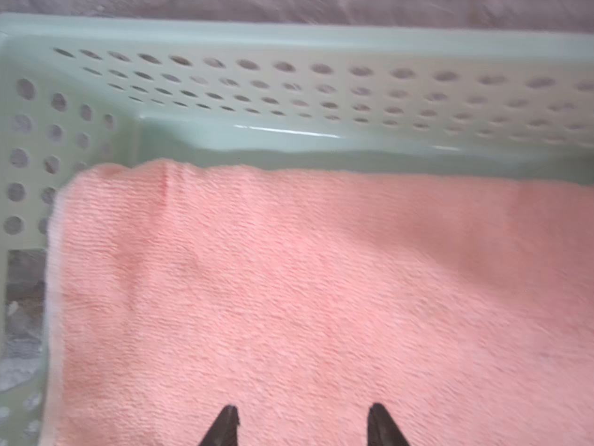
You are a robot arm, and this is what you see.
From the camera's own point of view, is the pale green basket at pixel (84,92) toward its right or left?
1) right 2) left
2
Suppose the image is cut in two down the middle and only the left piece is saved. Is the part of the pale green basket at pixel (84,92) in the saved piece?
1) yes 2) no
1
